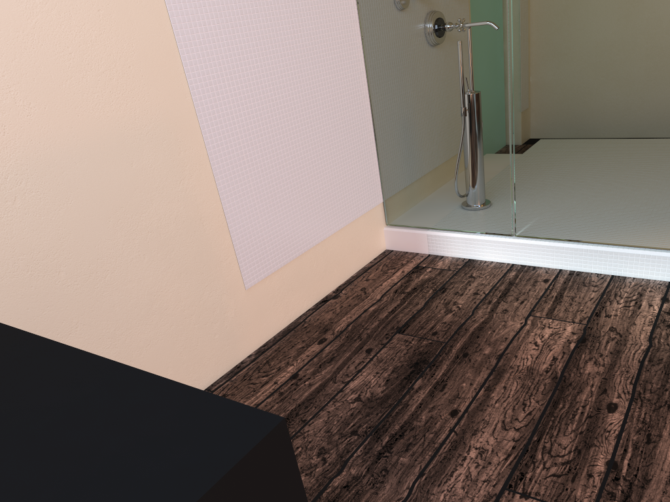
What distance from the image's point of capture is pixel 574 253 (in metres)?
2.51

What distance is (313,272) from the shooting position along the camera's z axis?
101 inches

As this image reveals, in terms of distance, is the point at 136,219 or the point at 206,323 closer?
the point at 136,219

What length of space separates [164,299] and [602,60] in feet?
5.86

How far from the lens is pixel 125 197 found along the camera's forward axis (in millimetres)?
1720

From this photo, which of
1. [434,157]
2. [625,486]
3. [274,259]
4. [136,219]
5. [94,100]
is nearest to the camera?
[625,486]

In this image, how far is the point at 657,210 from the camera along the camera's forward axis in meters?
2.27

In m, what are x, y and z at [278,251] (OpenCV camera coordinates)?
(-0.23, -0.09, 2.34)

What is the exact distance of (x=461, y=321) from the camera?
2292 mm

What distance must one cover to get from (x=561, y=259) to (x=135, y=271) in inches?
70.4

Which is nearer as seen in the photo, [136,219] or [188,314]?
[136,219]

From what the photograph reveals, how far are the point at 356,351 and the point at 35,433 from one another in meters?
1.58

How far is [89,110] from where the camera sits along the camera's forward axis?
1.59 metres

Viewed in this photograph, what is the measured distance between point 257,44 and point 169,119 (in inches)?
19.7

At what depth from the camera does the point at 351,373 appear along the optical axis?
6.82 feet

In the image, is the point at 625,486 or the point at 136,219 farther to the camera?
the point at 136,219

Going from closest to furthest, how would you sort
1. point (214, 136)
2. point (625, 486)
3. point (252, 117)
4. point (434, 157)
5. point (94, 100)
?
point (625, 486), point (94, 100), point (214, 136), point (252, 117), point (434, 157)

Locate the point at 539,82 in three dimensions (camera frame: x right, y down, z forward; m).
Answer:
(0.81, -0.76, 2.29)

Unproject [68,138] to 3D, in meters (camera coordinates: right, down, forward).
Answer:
(-0.71, -0.36, 1.55)

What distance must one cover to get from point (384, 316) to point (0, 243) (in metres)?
1.45

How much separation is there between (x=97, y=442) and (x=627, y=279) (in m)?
2.31

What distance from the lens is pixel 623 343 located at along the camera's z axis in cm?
201

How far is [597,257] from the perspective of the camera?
8.08 feet
